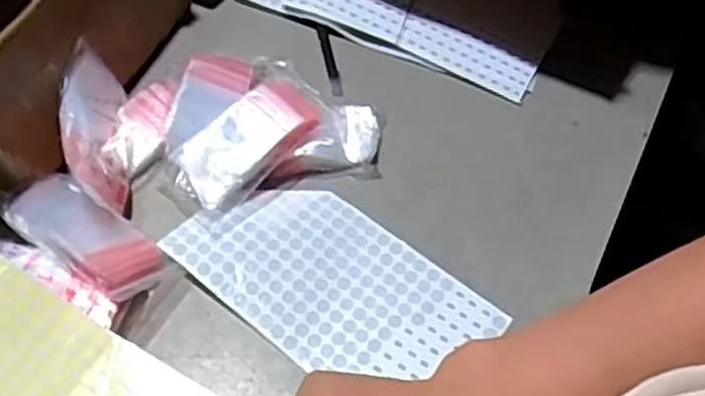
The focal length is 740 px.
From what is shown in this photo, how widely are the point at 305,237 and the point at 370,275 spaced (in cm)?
5.6

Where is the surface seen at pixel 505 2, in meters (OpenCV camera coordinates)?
(0.155, -0.198, 0.756)

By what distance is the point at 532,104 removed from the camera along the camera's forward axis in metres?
0.650

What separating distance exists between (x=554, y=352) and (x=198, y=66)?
0.387 meters

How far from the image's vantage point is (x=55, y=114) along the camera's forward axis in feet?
1.777

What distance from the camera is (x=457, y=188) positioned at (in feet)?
1.967

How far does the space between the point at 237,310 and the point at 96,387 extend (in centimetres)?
10.5

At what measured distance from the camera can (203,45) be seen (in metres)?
0.658

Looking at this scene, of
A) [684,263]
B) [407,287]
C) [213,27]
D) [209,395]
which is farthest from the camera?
[213,27]

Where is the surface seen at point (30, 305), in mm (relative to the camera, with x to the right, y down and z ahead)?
(-210, 70, 487)

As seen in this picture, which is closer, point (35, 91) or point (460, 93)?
point (35, 91)

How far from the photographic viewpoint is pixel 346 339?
0.521 m

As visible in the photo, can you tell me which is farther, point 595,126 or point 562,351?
point 595,126

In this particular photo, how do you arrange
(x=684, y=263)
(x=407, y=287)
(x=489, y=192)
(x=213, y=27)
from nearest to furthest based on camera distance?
(x=684, y=263), (x=407, y=287), (x=489, y=192), (x=213, y=27)

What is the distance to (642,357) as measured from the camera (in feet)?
1.128

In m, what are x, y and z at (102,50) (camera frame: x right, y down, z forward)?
(-0.192, -0.114, 0.577)

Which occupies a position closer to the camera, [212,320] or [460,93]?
[212,320]

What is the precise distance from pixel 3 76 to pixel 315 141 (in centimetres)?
22.2

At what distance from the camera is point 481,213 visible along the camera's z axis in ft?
1.935

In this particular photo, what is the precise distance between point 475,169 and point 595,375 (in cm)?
29.5

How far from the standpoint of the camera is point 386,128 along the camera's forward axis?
61.8 centimetres

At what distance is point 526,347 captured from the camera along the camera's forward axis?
0.340m

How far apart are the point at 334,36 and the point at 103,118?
224 millimetres
